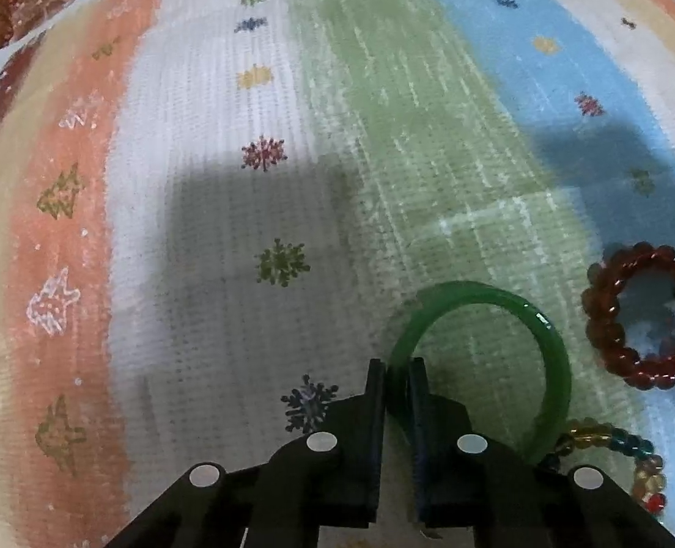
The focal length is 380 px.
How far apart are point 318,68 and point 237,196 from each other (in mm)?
91

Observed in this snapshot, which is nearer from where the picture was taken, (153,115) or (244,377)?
(244,377)

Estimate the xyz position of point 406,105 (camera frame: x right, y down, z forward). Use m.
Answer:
(0.033, -0.087, 0.177)

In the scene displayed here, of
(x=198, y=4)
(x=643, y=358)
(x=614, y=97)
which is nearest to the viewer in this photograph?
(x=643, y=358)

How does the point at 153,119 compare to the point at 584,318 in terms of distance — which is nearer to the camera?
the point at 584,318

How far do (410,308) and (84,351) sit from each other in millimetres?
150

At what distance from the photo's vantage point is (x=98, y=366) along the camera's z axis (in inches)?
5.58

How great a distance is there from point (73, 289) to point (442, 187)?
0.187 meters

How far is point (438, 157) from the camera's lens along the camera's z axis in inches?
6.46

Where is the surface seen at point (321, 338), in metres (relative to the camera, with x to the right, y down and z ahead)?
(-0.006, 0.024, 0.139)

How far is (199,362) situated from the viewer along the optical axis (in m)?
0.140

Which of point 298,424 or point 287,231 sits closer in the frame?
point 298,424

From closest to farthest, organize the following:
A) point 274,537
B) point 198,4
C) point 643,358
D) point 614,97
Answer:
point 274,537 < point 643,358 < point 614,97 < point 198,4

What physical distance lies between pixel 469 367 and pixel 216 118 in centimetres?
17.3

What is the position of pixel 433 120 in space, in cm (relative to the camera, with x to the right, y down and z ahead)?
(4.6, -7.8, 17.3)

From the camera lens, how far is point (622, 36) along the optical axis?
0.201m

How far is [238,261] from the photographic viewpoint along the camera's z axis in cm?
15.3

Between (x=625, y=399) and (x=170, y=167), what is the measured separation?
0.240m

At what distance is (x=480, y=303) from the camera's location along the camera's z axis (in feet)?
0.452

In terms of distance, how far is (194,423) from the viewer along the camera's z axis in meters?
0.131

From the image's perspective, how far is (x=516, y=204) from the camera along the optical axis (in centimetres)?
15.2

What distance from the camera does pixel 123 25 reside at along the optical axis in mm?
243

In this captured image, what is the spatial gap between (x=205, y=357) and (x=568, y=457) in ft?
0.489
